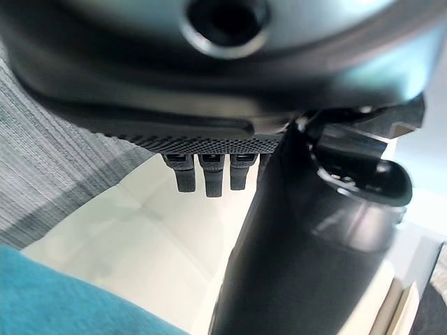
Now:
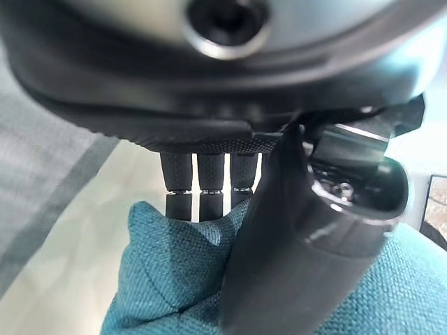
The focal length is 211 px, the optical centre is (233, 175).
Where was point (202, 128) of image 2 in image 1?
on the gripper
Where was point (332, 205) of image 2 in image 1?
moved
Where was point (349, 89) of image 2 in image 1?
on the gripper
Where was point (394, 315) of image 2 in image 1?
out of view
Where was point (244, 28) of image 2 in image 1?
on the gripper
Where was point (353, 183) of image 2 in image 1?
on the gripper
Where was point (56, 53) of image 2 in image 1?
on the gripper
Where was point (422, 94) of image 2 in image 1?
on the gripper
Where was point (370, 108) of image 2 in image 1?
on the gripper
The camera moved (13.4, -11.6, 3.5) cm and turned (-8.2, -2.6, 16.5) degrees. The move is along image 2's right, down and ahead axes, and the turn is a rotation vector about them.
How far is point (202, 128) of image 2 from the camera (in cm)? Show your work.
In image 1: it moves with the camera, so can't triangulate
Estimated depth ≈ 6.8 cm
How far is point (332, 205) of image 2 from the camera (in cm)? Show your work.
In image 1: it moved, so can't triangulate
Estimated depth ≈ 5.7 cm
